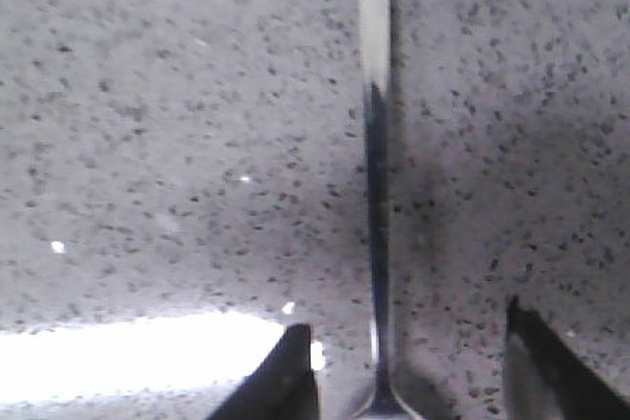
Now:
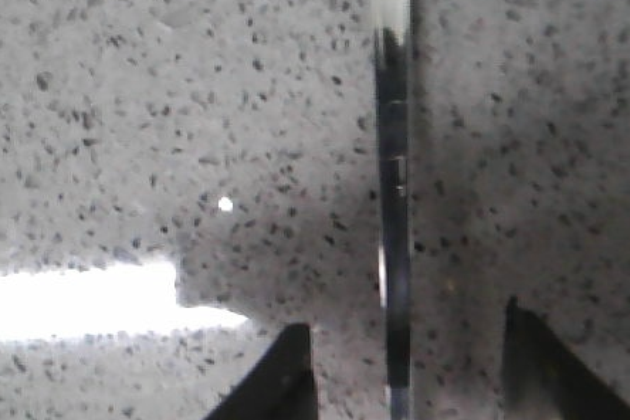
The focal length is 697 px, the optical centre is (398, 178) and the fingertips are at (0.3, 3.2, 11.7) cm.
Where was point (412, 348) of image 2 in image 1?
[391, 290]
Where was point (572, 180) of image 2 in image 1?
[514, 155]
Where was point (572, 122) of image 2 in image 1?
[513, 111]
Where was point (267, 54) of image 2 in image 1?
[279, 62]
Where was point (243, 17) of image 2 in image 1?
[261, 35]
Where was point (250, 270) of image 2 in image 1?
[263, 229]
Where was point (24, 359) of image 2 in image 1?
[79, 305]
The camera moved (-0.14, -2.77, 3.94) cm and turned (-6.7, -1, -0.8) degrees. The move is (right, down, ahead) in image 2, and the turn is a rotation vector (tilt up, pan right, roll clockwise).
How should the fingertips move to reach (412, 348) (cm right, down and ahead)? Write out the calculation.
Same point in image 1: (391, 290)
Lens distortion: small
Corrected for the turn = (391, 290) rotated by (6.7, 1, 0.8) degrees = (402, 208)
Shift in y = 208 - 348 = -140 px
Pixels from centre = 208 - 178 = 30 px
Depth = (focal length · move down - pixels from centre · move ahead) / shift = (697 · (-2.77) - 30 · 3.94) / (-140) = (-1930.69 - 118.2) / (-140) = -2048.89 / (-140) = 14.6 cm
Right of the camera = (x - centre x) · depth / focal length = (412 - 398) · 14.6 / 697 = 0.3 cm
Down from the camera = (y - centre y) · depth / focal length = (348 - 178) · 14.6 / 697 = 3.6 cm
From the fingertips = (right, down, depth) - fingertips = (0.3, 3.6, 14.6) - (0.3, 3.2, 11.7) = (0.0, 0.4, 2.9) cm
Would the fingertips close on that exact spot? no
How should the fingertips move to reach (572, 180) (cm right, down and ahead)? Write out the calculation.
Same point in image 1: (514, 155)
Lens distortion: small
Corrected for the turn = (514, 155) rotated by (6.7, 1, 0.8) degrees = (529, 74)
Shift in y = 74 - 180 = -106 px
Pixels from centre = 74 - 178 = -104 px
Depth = (focal length · move down - pixels from centre · move ahead) / shift = (697 · (-2.77) - (-104) · 3.94) / (-106) = (-1930.69 - (-409.76)) / (-106) = -1520.93 / (-106) = 14.3 cm
Right of the camera = (x - centre x) · depth / focal length = (572 - 398) · 14.3 / 697 = 3.6 cm
Down from the camera = (y - centre y) · depth / focal length = (180 - 178) · 14.3 / 697 = 0.0 cm
From the fingertips = (right, down, depth) - fingertips = (3.6, 0.0, 14.3) - (0.3, 3.2, 11.7) = (3.3, -3.2, 2.6) cm
Would the fingertips close on that exact spot? no
